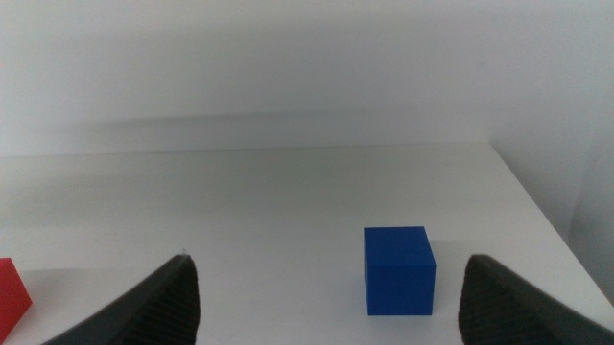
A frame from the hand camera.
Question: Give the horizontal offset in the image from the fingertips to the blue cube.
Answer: right: 6.1 cm

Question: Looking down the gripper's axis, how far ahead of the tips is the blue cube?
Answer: 18.0 cm

